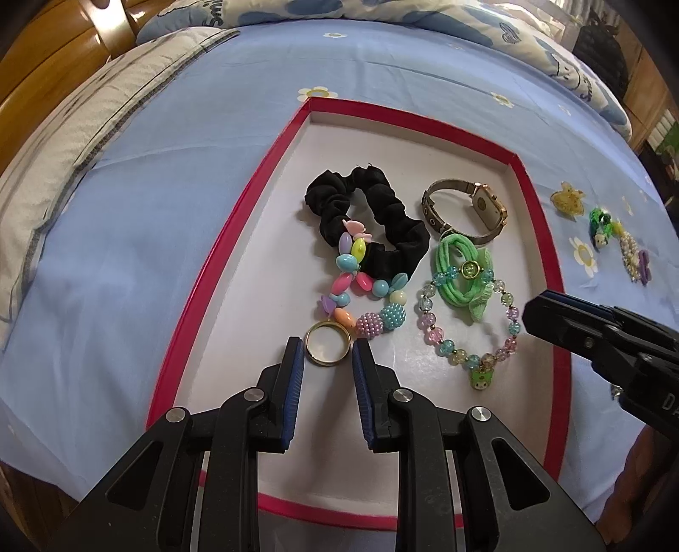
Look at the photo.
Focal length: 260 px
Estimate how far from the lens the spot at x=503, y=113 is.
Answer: The camera is 26 cm from the spot at x=503, y=113.
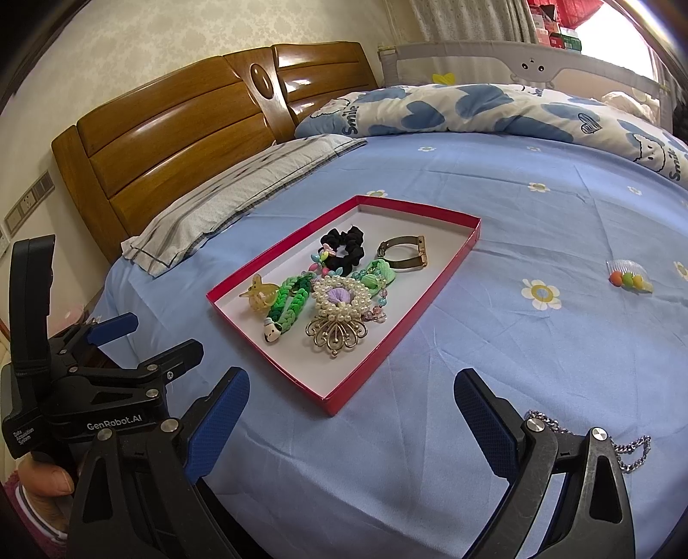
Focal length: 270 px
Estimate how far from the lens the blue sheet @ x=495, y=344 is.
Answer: The camera is 19 cm from the blue sheet @ x=495, y=344.
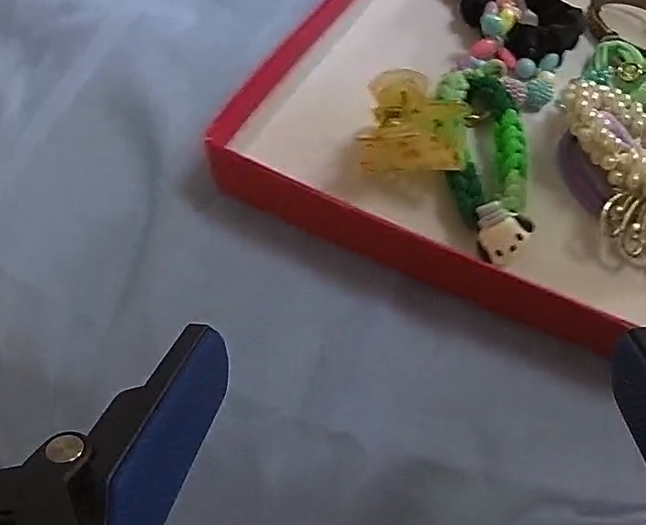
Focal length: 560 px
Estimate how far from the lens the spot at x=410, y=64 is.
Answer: The camera is 24 cm from the spot at x=410, y=64.
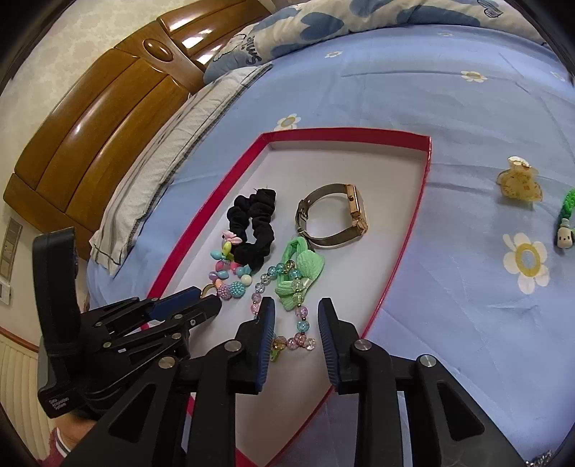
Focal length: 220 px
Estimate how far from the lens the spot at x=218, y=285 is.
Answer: The camera is 20 cm from the spot at x=218, y=285.
